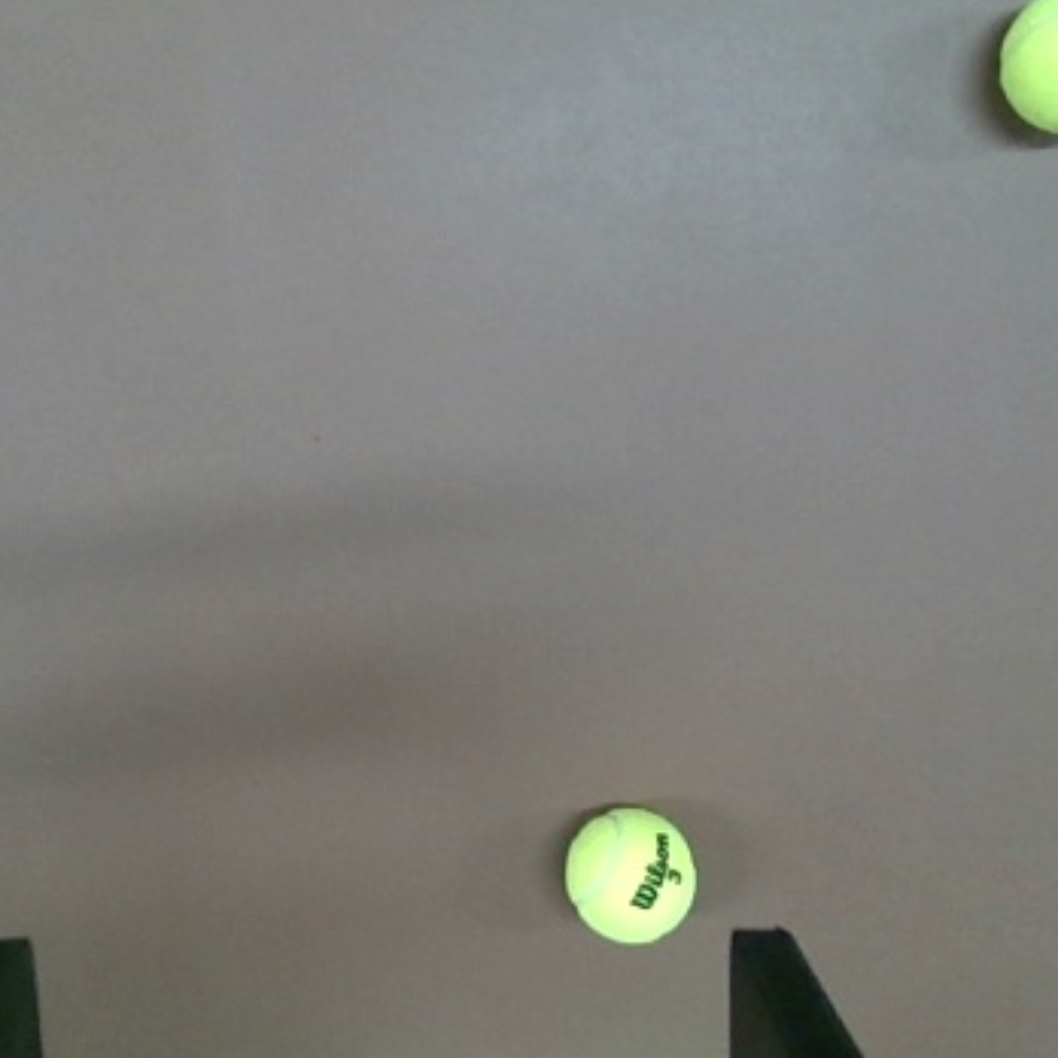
The width of the ball is 68 mm.
The ball has a depth from the camera of 600 mm.
